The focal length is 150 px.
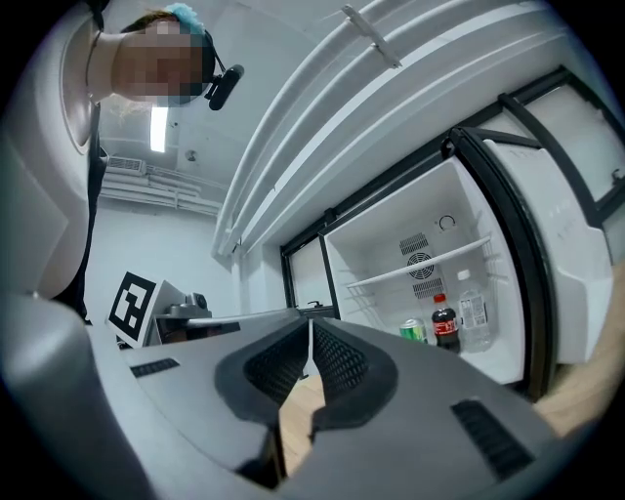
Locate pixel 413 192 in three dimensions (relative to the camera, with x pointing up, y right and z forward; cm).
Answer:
(11.8, 21.9, 27.7)

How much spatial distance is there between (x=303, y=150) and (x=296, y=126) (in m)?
0.216

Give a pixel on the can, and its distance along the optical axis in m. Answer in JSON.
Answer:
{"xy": [413, 332], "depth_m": 0.276}

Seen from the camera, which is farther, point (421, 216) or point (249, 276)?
point (249, 276)

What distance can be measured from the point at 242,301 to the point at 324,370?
2.264m

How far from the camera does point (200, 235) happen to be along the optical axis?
216.3 cm

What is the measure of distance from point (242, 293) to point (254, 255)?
610mm

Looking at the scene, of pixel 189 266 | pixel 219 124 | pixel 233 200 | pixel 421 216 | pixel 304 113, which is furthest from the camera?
pixel 189 266

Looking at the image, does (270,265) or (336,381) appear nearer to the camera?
(336,381)

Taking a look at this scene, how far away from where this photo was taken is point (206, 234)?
2.237m

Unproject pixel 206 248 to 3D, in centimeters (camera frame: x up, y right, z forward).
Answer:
(-3.3, -180.5, 216.4)

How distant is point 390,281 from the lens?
467 mm

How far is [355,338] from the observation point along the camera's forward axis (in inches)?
2.82

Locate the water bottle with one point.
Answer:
(474, 319)

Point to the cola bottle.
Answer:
[444, 323]

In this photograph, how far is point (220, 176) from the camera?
227.4 centimetres

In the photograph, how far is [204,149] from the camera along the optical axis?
5.761 ft

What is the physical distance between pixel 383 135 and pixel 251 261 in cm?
211.3

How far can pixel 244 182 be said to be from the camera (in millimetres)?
1083

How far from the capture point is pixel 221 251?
7.273ft
